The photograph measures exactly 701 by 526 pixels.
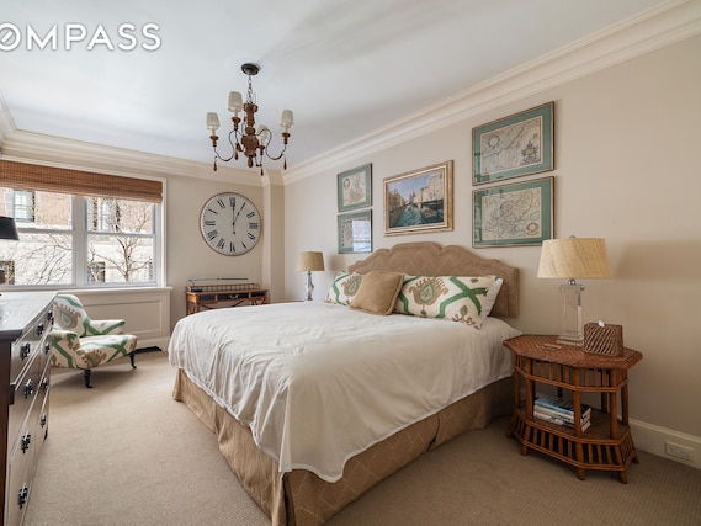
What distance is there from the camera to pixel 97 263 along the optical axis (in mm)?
4092

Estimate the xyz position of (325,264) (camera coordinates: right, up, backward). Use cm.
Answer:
(-35, -1, -453)

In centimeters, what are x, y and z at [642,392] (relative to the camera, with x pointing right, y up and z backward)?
(180, -80, -219)

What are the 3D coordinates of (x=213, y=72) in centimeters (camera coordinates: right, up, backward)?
(-102, 142, -246)

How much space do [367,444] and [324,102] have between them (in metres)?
2.71

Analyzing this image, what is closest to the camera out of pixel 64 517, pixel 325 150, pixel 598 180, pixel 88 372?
pixel 64 517

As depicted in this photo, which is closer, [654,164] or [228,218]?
[654,164]

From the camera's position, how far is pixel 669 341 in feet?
6.86

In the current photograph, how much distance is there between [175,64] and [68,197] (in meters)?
2.75

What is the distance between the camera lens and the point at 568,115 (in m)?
2.49

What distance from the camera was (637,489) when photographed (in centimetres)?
180

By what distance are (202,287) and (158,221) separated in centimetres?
108

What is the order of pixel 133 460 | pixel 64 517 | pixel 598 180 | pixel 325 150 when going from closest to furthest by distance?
pixel 64 517
pixel 133 460
pixel 598 180
pixel 325 150

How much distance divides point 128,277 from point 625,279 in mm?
5096

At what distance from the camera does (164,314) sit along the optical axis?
4.34 m

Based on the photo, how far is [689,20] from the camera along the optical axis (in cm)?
200

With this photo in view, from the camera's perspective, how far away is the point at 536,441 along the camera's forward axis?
2.07 metres

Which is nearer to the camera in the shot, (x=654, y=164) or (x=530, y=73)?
(x=654, y=164)

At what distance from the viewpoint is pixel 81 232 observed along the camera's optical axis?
397cm

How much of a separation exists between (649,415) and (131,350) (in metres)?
4.18

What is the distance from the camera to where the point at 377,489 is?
1740mm

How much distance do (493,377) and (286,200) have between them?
3907mm
